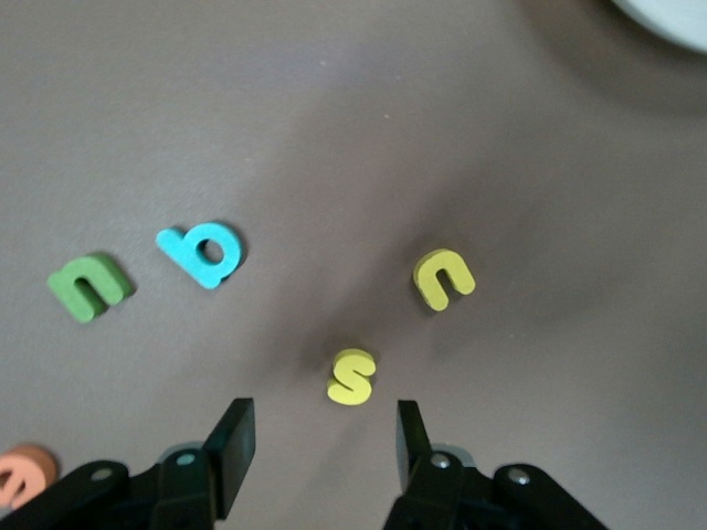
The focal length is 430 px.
viewer distance to the spot at [569, 151] ... 19.5 cm
the spot at [178, 257] vs the spot at [443, 513] closest ... The spot at [443, 513]
depth at the spot at [475, 45] ... 18.3 cm
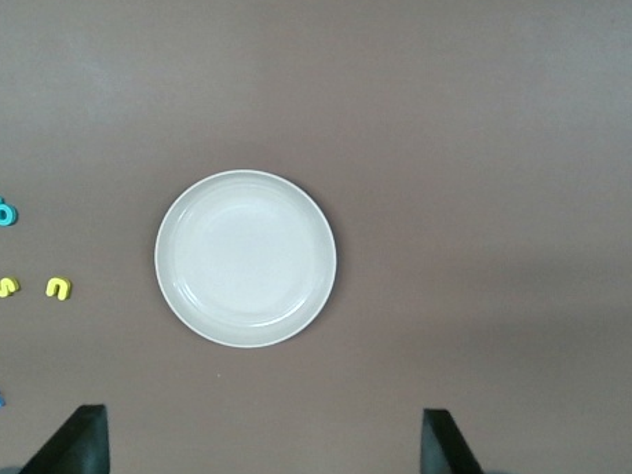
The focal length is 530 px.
viewer distance to the spot at [559, 164] ... 58.8 cm
depth at the spot at [69, 11] ... 55.9 cm
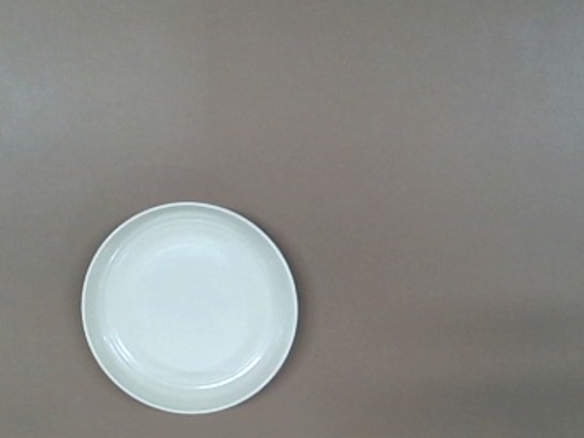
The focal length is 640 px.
viewer distance to the spot at [153, 304] ... 59.2 cm
depth at the spot at [189, 69] ... 58.1 cm
